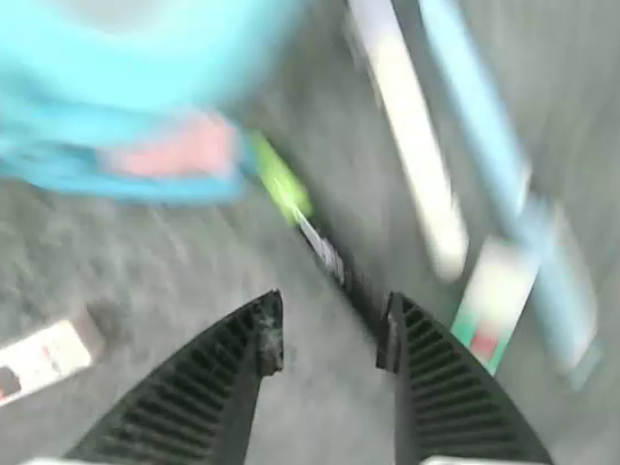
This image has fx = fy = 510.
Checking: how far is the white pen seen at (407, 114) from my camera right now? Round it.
~0.17 m

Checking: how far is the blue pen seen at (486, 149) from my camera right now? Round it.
~0.17 m

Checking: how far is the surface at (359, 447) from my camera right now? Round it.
~0.19 m

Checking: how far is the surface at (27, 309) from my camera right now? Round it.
~0.17 m

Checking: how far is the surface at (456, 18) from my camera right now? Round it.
~0.17 m

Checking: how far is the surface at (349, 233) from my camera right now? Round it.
~0.18 m

